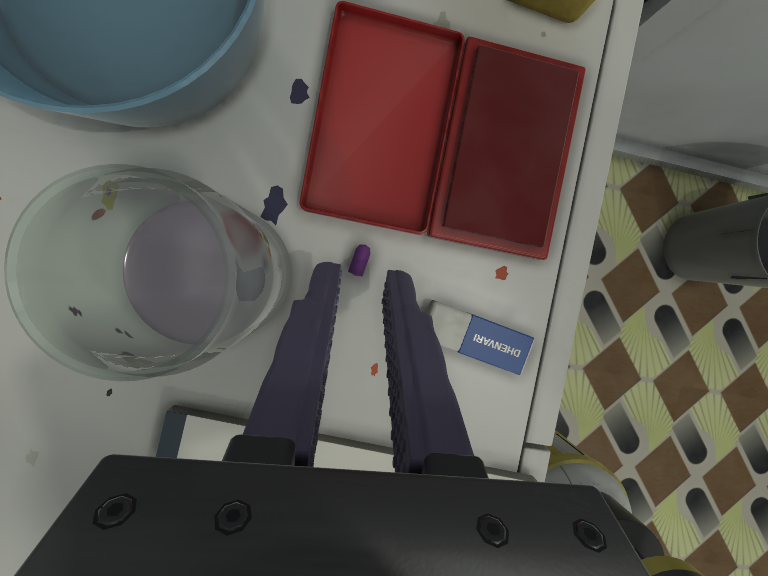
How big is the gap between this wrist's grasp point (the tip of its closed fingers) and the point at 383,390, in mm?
75

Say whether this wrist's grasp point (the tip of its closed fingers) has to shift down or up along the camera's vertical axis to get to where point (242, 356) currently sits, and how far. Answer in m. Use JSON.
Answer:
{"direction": "down", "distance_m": 0.040}

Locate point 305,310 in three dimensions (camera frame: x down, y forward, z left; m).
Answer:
(0.007, 0.122, 0.026)

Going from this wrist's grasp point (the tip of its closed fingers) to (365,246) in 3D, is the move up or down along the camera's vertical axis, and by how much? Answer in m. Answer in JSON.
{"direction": "up", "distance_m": 0.020}

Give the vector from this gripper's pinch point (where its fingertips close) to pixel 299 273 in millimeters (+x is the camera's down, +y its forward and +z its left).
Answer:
(-6, 36, 37)

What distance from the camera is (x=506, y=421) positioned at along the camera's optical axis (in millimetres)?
220

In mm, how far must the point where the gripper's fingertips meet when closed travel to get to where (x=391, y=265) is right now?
44

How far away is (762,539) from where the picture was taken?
1.167 meters

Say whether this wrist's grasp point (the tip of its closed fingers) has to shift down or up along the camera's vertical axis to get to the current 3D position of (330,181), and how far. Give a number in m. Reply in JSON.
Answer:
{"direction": "up", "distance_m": 0.056}

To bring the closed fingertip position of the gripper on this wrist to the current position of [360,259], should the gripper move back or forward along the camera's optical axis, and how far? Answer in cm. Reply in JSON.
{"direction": "forward", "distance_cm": 3.1}

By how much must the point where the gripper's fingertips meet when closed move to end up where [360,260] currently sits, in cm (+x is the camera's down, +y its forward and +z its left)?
(-1.3, 3.1, 0.3)

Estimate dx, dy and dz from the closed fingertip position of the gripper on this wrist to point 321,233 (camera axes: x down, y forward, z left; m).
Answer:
(-0.028, 0.036, 0.025)

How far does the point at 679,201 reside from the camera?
1.087m

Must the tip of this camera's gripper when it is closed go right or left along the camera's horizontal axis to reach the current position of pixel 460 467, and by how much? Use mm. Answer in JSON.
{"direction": "right", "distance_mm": 25}

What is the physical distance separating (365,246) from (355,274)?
0.053 ft

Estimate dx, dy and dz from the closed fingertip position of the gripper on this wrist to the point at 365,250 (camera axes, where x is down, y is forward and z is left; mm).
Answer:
(-18, 31, 0)

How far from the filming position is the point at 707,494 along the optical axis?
3.742ft

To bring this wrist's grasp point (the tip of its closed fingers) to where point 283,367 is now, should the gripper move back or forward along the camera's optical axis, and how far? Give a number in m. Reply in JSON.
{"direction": "back", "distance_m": 0.073}
